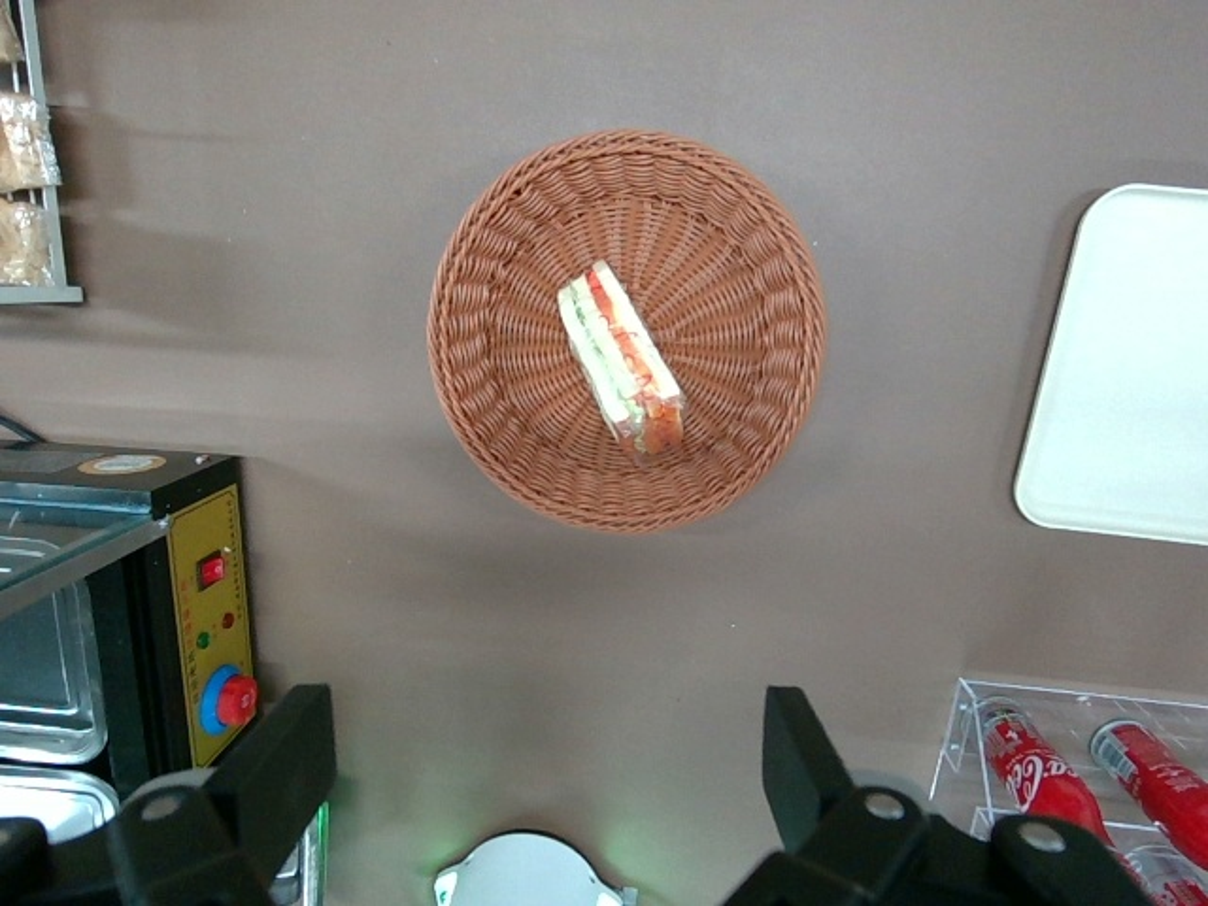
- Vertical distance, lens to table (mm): 597
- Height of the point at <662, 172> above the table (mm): 34
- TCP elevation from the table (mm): 453
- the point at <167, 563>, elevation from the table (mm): 115
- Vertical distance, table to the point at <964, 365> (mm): 0
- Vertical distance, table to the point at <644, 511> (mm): 46
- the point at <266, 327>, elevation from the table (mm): 0
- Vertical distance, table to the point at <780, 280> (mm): 33
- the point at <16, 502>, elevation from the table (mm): 118
